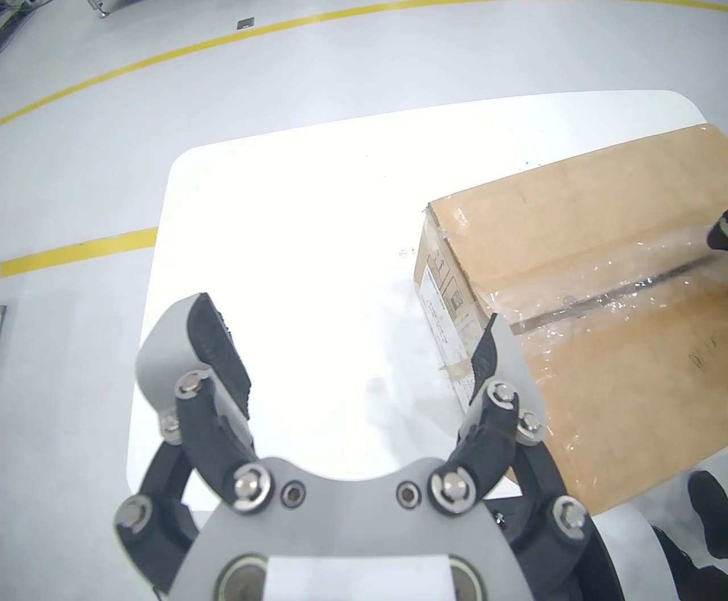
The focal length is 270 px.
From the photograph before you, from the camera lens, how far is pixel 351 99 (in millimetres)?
1353

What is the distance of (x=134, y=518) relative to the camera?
0.197ft

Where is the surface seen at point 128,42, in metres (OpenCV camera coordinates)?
(-1.659, -1.910, 1.759)

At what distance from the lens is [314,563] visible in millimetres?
47

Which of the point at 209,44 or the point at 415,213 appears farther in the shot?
the point at 209,44

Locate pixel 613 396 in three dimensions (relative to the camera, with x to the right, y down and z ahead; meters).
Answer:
(0.165, 0.060, 0.162)

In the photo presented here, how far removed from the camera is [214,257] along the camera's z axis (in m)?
0.424

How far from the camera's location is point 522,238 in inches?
7.90

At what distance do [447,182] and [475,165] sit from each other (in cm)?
5.4

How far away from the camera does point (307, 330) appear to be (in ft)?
1.227

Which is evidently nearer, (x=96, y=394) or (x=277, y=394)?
(x=277, y=394)

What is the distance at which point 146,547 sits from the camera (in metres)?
0.056

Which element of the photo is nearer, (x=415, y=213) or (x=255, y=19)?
(x=415, y=213)

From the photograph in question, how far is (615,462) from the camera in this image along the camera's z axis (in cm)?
15.3

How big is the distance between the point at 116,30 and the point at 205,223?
115.66 inches

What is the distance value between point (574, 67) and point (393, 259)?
1.859m

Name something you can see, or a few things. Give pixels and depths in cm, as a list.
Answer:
- box [597, 342]: 17.1 cm

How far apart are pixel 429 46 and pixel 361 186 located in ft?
5.358
